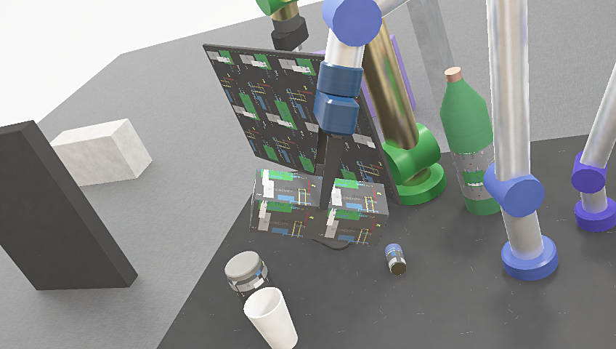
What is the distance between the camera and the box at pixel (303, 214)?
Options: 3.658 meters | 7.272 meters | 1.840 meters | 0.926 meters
0.926 meters
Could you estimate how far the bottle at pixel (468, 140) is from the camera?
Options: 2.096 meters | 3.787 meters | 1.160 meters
1.160 meters
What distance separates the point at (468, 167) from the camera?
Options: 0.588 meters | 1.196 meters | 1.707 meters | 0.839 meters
1.196 meters
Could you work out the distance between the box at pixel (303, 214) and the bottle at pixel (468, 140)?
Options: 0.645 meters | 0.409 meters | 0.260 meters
0.409 meters
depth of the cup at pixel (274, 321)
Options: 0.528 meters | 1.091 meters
1.091 meters
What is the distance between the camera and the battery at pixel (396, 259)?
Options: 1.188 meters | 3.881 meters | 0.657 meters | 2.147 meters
1.188 meters
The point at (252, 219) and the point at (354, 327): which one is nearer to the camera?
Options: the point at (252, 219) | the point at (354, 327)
the point at (252, 219)
